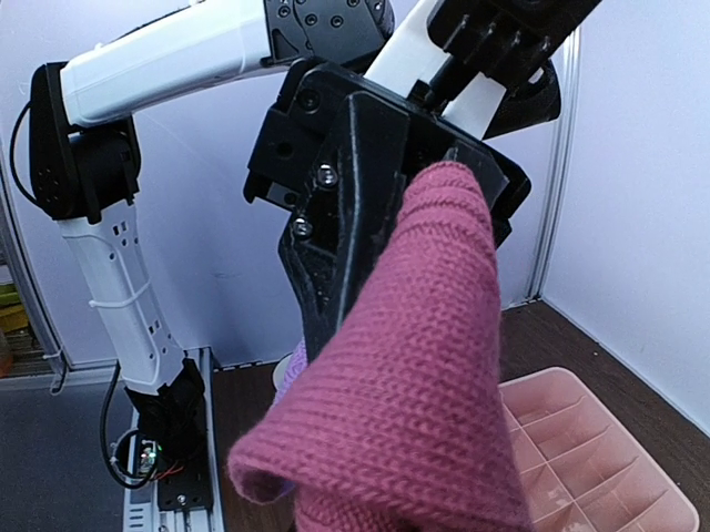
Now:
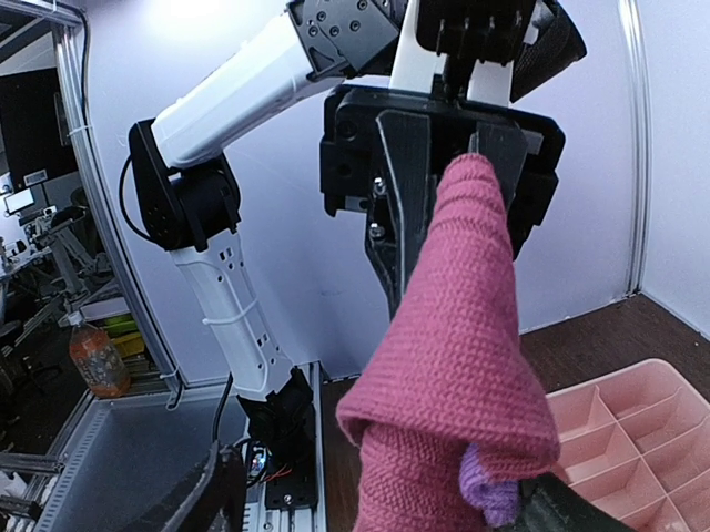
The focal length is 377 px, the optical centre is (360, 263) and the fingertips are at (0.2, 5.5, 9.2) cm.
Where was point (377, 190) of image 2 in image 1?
[321, 178]
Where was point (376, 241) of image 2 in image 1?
[299, 239]
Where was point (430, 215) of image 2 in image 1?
[395, 216]
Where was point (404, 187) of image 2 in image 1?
[366, 177]
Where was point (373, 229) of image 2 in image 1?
[298, 225]
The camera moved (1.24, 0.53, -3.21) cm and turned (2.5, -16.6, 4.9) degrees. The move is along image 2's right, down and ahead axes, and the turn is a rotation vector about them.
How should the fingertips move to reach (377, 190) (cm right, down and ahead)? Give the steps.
In image 1: (321, 178)
Lens distortion: small
Corrected for the turn = (321, 178) rotated by (-2.5, 16.6, -4.9) degrees = (424, 193)
Disparity in x = 424 - 377 = 47 px
Pixels from centre = 424 - 360 = 64 px
Depth = (focal length × move right - pixels from centre × move ahead) / disparity = (377 × 1.24 - 64 × (-3.21)) / 47 = (467.48 - (-205.44)) / 47 = 672.92 / 47 = 14.3 cm
Right of the camera = (x - centre x) × depth / focal length = (377 - 360) × 14.3 / 377 = 0.6 cm
Down from the camera = (y - centre y) × depth / focal length = (190 - 263) × 14.3 / 377 = -2.8 cm
Offset = (right, down, depth) - fingertips = (0.6, -2.8, 14.3) - (0.2, 5.5, 9.2) = (0.4, -8.3, 5.1) cm
Would the fingertips close on that exact spot? no
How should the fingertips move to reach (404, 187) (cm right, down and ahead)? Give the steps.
In image 1: (366, 177)
Lens distortion: small
Corrected for the turn = (366, 177) rotated by (-2.5, 16.6, -4.9) degrees = (471, 186)
Disparity in x = 471 - 404 = 67 px
Pixels from centre = 471 - 360 = 111 px
Depth = (focal length × move right - pixels from centre × move ahead) / disparity = (377 × 1.24 - 111 × (-3.21)) / 67 = (467.48 - (-356.31)) / 67 = 823.79 / 67 = 12.3 cm
Right of the camera = (x - centre x) × depth / focal length = (404 - 360) × 12.3 / 377 = 1.4 cm
Down from the camera = (y - centre y) × depth / focal length = (187 - 263) × 12.3 / 377 = -2.5 cm
Offset = (right, down, depth) - fingertips = (1.4, -2.5, 12.3) - (0.2, 5.5, 9.2) = (1.2, -8.0, 3.1) cm
Would the fingertips close on that exact spot? no
